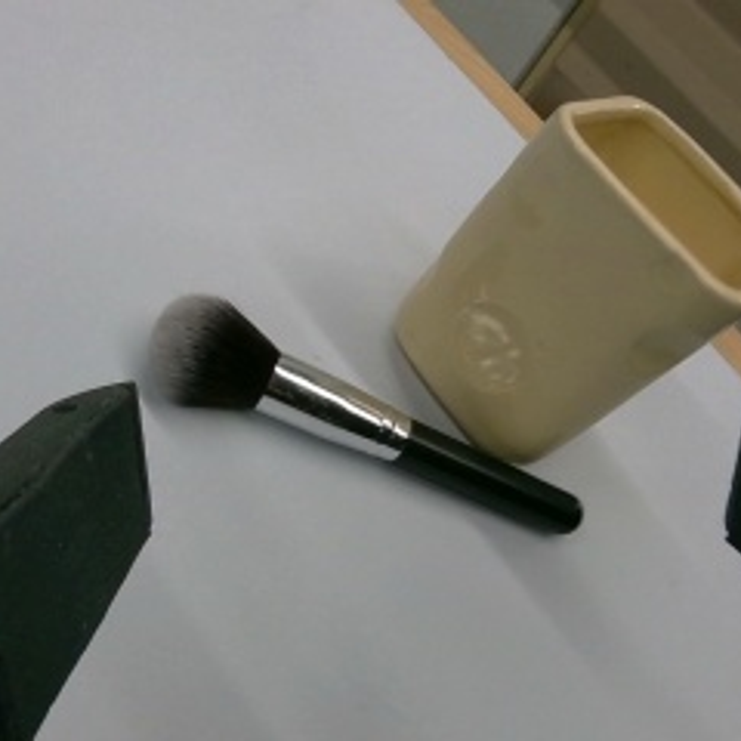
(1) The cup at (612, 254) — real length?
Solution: approximately 0.130 m
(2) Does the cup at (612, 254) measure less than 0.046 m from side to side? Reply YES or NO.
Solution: NO
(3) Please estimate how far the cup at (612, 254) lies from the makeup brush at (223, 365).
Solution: approximately 0.117 m
